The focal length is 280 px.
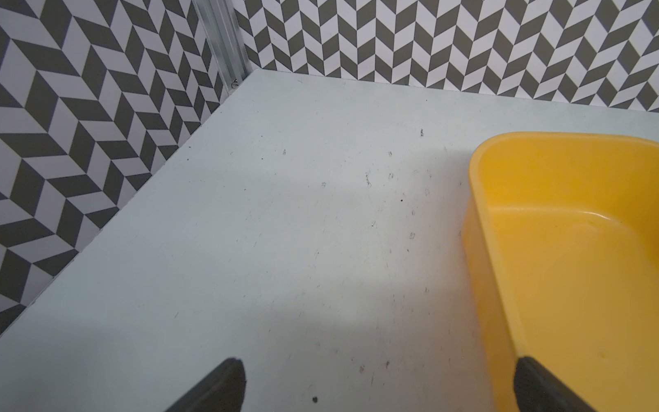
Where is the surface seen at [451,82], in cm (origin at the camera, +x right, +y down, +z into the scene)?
(20.0, -18.6, 42.4)

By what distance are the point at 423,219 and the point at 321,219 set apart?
0.315 feet

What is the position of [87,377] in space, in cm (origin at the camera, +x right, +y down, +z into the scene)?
(-14.7, 9.9, 19.4)

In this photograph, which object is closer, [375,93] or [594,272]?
[594,272]

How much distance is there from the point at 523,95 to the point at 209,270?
486 millimetres

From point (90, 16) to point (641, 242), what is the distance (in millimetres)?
541

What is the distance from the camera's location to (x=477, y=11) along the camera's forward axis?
355 mm

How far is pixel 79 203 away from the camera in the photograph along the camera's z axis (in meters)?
0.315

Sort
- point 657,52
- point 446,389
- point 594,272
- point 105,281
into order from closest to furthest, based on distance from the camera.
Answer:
point 446,389, point 594,272, point 105,281, point 657,52

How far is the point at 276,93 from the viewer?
0.457 meters

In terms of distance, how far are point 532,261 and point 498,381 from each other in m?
0.101

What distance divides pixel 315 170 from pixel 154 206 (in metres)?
0.164

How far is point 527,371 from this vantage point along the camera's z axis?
74mm

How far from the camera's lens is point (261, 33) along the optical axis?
0.471 meters

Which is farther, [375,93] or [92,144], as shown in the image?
[375,93]

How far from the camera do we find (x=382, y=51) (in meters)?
0.428

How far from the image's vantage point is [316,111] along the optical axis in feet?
1.343

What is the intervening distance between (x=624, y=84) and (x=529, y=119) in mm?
149

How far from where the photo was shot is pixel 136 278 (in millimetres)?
248

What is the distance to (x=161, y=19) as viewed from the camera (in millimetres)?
377

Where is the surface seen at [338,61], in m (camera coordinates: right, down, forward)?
(0.021, -0.220, 0.461)

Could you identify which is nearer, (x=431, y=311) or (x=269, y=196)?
(x=431, y=311)

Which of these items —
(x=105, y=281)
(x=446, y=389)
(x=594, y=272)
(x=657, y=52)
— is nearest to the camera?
(x=446, y=389)
